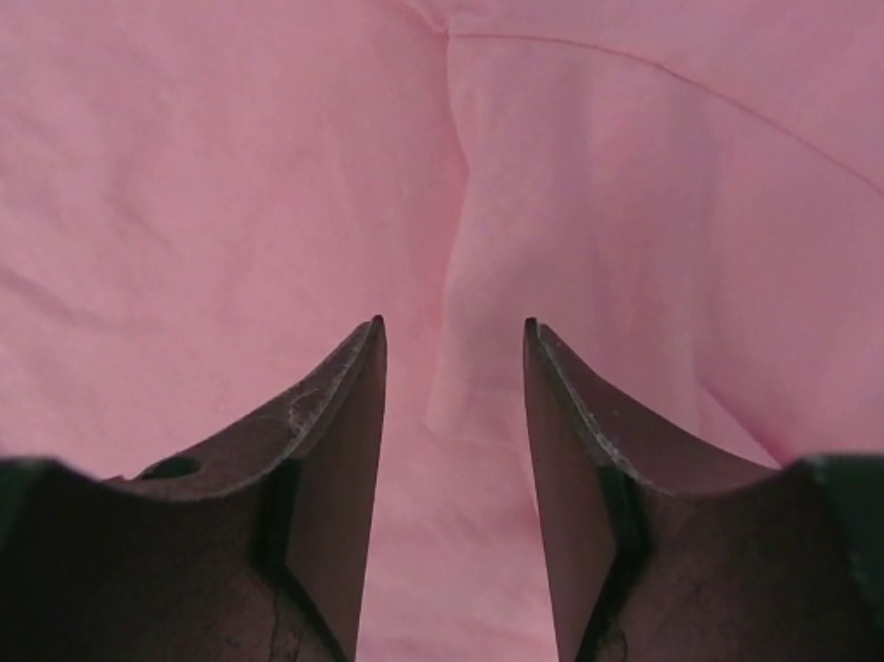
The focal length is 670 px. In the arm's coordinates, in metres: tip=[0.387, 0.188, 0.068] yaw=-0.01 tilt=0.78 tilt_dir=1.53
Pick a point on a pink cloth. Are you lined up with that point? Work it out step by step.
Pink cloth: pixel (664, 95)
Going straight down, the gripper lands at: (449, 306)
Error right in the picture ≈ 0.064 m
Error up in the picture ≈ 0.062 m
Picture right, in the arm's axes = (cos(yaw), sin(yaw)) = (cos(-0.01), sin(-0.01)) = (1.000, -0.010)
Picture up, in the arm's axes = (-sin(yaw), cos(yaw)) = (0.010, 1.000)
Move = error right * picture right + error up * picture up = 0.064 * (1.000, -0.010) + 0.062 * (0.010, 1.000) = (0.065, 0.061) m
New position = tip + move = (0.387, 0.188) + (0.065, 0.061) = (0.452, 0.249) m
Distance to move = sqrt(0.065^2 + 0.061^2) = 0.089 m
Lined up (within 0.02 m)? 0.089 >= 0.02, so no
